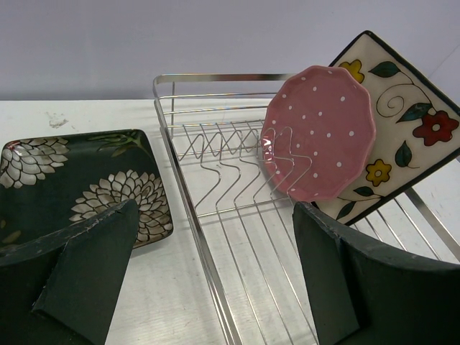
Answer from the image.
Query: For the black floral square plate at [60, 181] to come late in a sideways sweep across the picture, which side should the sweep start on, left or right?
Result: Right.
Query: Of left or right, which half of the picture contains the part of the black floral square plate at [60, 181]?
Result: Left.
